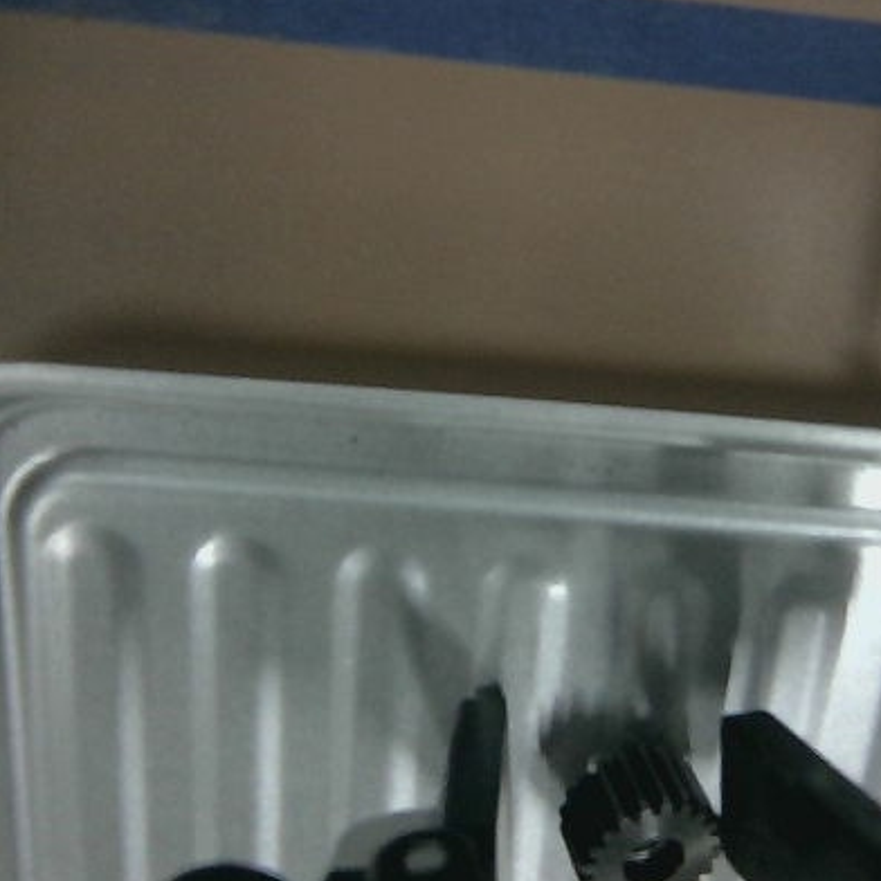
Operator: relative position of the ribbed silver tray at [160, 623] wrt fingertips in gripper coords
[A] right: 6.4 centimeters; up: 2.7 centimeters; back: 1.5 centimeters
[B] left: 6.4 centimeters; down: 2.7 centimeters; back: 1.5 centimeters
[C] left: 6.4 centimeters; up: 2.7 centimeters; back: 1.5 centimeters
[D] right: 6.4 centimeters; down: 2.7 centimeters; back: 1.5 centimeters
Robot: C
Operator: Compute the distance between the fingertips and the small dark toothed gear.
[A] 3.8 centimeters
[B] 2.5 centimeters
Robot: A
